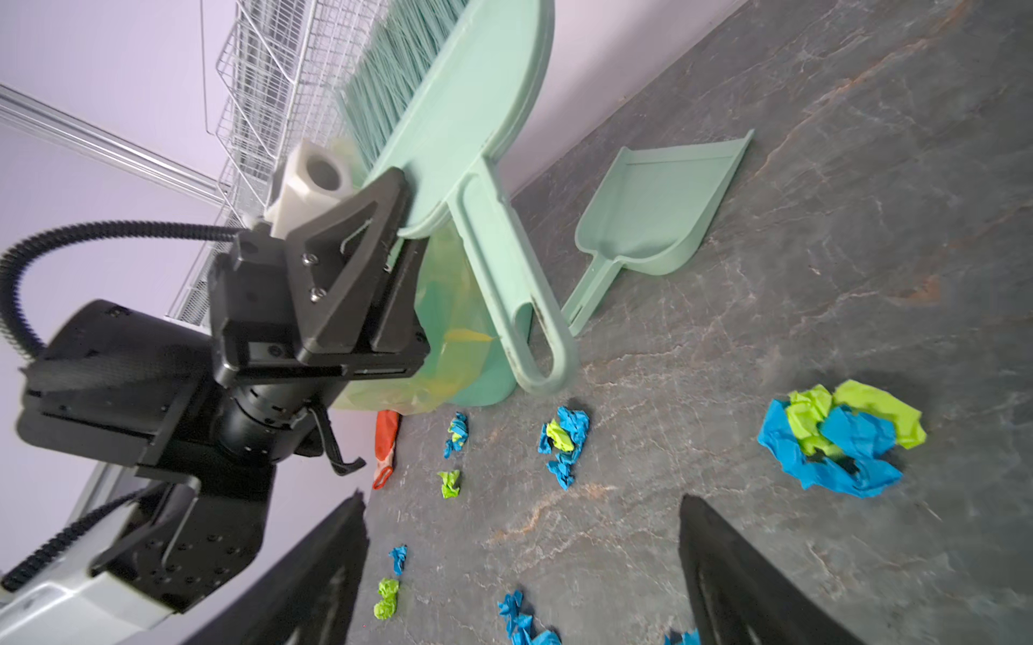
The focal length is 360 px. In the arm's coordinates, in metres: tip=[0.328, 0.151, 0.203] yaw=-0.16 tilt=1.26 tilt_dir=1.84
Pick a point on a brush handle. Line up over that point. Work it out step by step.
Brush handle: pixel (503, 263)
Spot straight below the gripper: (798, 539)
Offset right in the image ≈ 0.007 m (measured parallel to the ground, though from here the point appears left of the landing spot)
Offset up in the image ≈ 0.070 m
Image right, in the arm's axes = (cos(yaw), sin(yaw)) = (cos(-0.16), sin(-0.16)) = (0.987, -0.159)
Image up, in the arm's axes = (-sin(yaw), cos(yaw)) = (0.159, 0.987)
Move = offset right · image right + offset up · image up = 0.007 · (0.987, -0.159) + 0.070 · (0.159, 0.987) = (0.018, 0.068) m
New position = tip + move = (0.328, 0.151) + (0.018, 0.068) = (0.346, 0.219) m
Length of the move = √(0.018² + 0.068²) = 0.070 m
Lined up to begin with (within 0.02 m)? 0.070 ≥ 0.02, so no
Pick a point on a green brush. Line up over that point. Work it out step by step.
Green brush: pixel (410, 34)
Spot straight below the gripper: (798, 539)
Offset right in the image ≈ -0.002 m
Offset up in the image ≈ 0.173 m
Image right, in the arm's axes = (cos(yaw), sin(yaw)) = (cos(-0.16), sin(-0.16)) = (0.987, -0.159)
Image up, in the arm's axes = (-sin(yaw), cos(yaw)) = (0.159, 0.987)
Move = offset right · image right + offset up · image up = -0.002 · (0.987, -0.159) + 0.173 · (0.159, 0.987) = (0.026, 0.171) m
New position = tip + move = (0.328, 0.151) + (0.026, 0.171) = (0.354, 0.322) m
Length of the move = √(0.026² + 0.171²) = 0.173 m
Lined up to begin with (within 0.02 m)? 0.173 ≥ 0.02, so no
